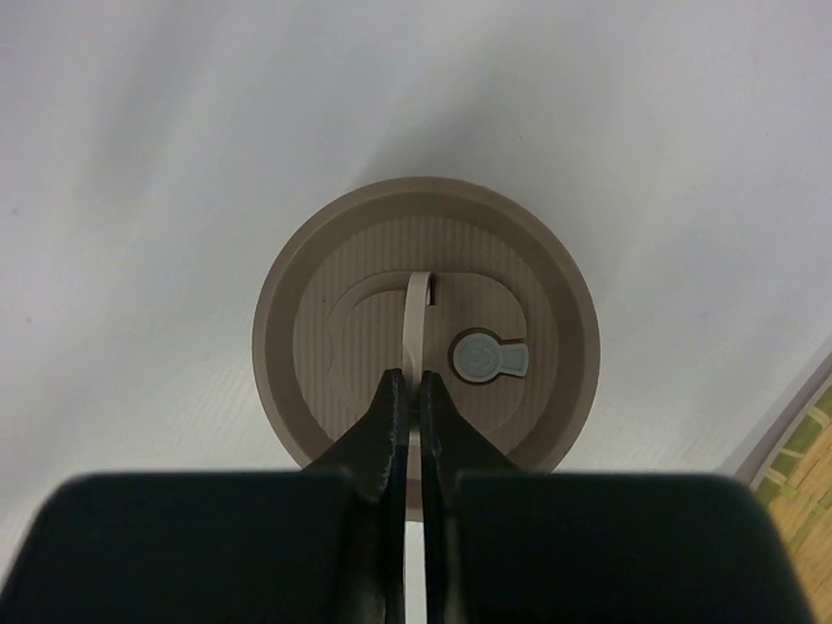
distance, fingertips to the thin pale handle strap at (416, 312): 21mm
